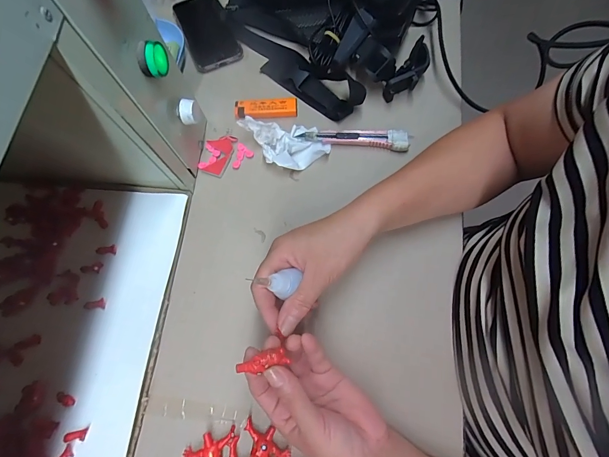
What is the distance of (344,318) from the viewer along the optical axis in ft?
1.16

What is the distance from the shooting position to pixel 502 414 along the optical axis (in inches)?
10.93

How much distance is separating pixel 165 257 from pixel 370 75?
325 millimetres

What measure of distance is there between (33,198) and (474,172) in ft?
1.62

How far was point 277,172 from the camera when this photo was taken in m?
0.41

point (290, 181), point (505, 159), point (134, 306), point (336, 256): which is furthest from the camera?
point (290, 181)

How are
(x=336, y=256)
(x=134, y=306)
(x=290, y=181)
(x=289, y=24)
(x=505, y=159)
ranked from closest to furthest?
(x=336, y=256), (x=505, y=159), (x=134, y=306), (x=290, y=181), (x=289, y=24)

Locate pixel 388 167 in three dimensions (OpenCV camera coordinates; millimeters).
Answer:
(104, -75, 405)

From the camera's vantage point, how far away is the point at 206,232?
0.38 metres

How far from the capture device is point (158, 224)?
376 millimetres

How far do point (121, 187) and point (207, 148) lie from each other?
0.11m

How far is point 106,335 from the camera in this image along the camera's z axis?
1.124 ft

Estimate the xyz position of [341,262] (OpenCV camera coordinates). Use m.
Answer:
(0.032, 0.030, 0.287)

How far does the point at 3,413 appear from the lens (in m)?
0.32

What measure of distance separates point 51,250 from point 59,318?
78 mm

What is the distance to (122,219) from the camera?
0.38 meters

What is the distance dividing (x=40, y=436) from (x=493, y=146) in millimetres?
512

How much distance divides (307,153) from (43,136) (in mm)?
261

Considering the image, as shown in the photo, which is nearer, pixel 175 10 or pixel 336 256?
pixel 336 256

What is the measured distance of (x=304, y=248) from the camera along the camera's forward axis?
0.29m

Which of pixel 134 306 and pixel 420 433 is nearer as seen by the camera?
pixel 420 433

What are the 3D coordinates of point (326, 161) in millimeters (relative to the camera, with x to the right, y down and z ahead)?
(28, -84, 410)

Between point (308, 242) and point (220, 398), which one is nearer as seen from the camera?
point (308, 242)
